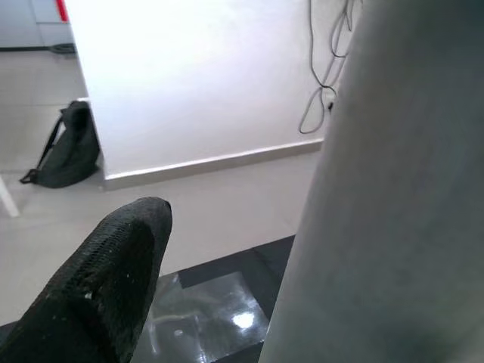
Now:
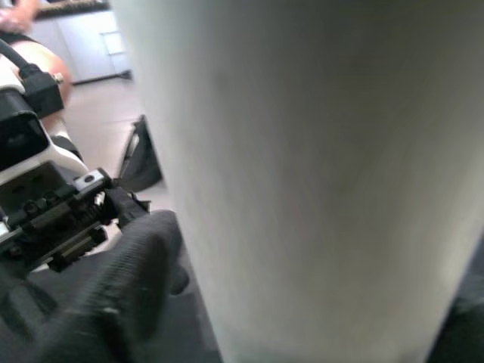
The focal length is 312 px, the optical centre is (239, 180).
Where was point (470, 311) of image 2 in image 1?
out of view
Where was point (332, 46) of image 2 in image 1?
out of view
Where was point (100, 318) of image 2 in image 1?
on the gripper
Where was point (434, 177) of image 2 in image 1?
out of view
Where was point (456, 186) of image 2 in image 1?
out of view
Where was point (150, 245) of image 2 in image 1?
on the gripper
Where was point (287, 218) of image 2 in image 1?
out of view
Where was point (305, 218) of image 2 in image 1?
out of view
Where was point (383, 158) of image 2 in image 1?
out of view
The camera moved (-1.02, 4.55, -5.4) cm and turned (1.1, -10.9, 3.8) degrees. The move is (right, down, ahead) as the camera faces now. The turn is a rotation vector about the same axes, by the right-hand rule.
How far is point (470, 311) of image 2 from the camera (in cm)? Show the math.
Same point in image 1: out of view, so can't triangulate
Estimated depth ≈ 5.5 cm
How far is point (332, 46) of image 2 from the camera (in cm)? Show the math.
Same point in image 1: out of view, so can't triangulate
Estimated depth ≈ 3.2 cm
